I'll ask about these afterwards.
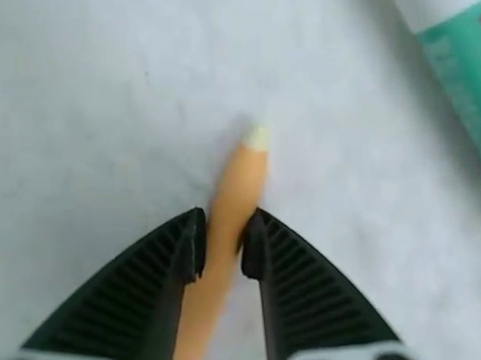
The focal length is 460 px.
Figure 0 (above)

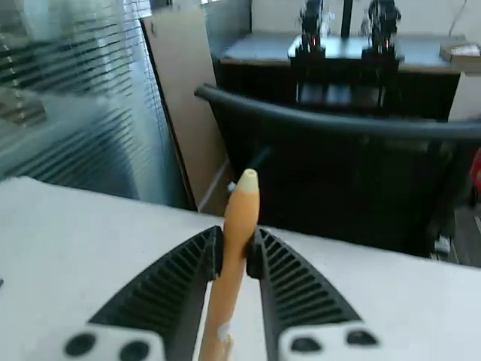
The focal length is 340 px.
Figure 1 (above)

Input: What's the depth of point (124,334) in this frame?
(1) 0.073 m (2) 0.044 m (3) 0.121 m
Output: 1
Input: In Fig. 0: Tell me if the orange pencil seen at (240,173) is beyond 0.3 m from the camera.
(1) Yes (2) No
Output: 2
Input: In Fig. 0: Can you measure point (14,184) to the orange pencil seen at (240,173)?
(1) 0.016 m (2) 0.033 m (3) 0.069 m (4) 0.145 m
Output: 3
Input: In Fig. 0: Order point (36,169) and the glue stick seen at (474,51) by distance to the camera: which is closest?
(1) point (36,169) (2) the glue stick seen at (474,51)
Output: 2
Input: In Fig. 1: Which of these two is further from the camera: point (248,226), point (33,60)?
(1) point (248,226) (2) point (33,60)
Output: 2
